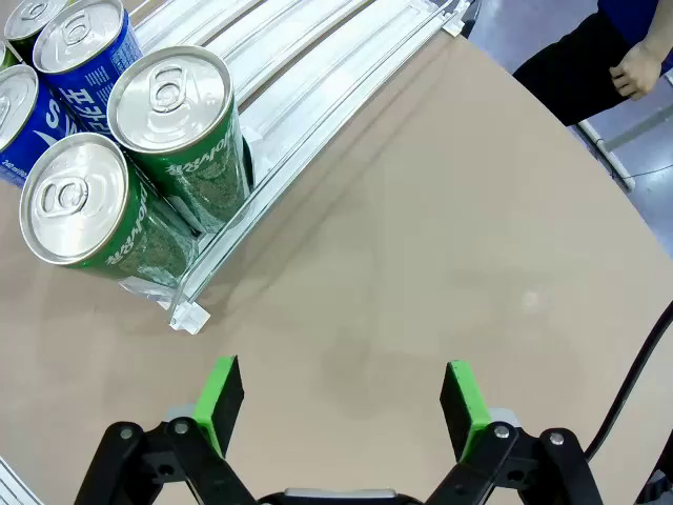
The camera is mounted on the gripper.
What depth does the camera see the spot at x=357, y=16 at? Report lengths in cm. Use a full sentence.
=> Measured from the camera, the spot at x=357, y=16 is 30.6cm away.
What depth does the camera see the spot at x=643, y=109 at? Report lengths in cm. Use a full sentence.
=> Measured from the camera, the spot at x=643, y=109 is 155.1cm away.
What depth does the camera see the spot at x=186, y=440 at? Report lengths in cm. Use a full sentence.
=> Measured from the camera, the spot at x=186, y=440 is 8.8cm away.
